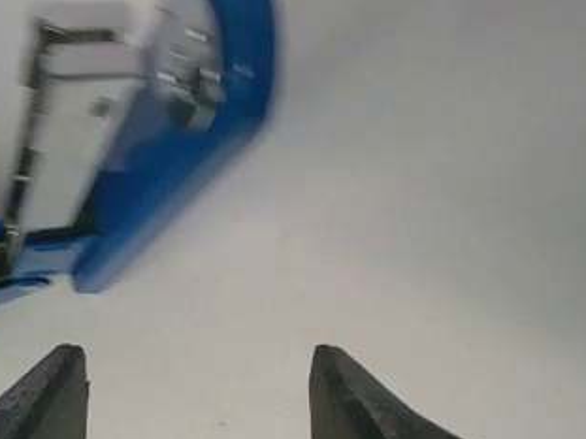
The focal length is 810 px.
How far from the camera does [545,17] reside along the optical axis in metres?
0.223

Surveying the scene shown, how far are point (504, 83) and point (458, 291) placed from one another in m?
0.056

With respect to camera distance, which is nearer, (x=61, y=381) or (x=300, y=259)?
(x=61, y=381)

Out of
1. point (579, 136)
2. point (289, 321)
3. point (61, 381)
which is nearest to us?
point (61, 381)

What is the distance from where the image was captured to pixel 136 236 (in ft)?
0.782

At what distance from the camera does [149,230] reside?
0.239m

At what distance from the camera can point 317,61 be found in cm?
24.7

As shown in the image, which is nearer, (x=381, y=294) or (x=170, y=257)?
(x=381, y=294)

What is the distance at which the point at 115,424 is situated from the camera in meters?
0.256

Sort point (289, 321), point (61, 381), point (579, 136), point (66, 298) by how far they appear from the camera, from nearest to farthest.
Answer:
point (61, 381) → point (579, 136) → point (289, 321) → point (66, 298)

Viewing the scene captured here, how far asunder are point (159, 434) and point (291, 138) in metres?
0.101

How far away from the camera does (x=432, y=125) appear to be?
23.1 cm

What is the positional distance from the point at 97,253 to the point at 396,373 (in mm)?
97

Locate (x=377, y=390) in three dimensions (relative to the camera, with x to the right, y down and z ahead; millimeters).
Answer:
(12, 25, 118)

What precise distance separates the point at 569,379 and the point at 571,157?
0.056m

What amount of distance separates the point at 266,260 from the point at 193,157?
5.3cm

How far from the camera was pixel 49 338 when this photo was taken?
0.891ft

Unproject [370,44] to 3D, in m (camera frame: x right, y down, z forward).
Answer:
(0.021, -0.050, 0.241)

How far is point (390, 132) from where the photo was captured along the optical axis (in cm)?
23.5

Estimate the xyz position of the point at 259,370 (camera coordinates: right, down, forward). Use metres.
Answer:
(-0.011, 0.045, 0.240)

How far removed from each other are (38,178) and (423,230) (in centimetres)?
10.5

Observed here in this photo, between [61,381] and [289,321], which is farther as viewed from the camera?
[289,321]

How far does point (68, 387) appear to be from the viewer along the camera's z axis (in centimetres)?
12.0
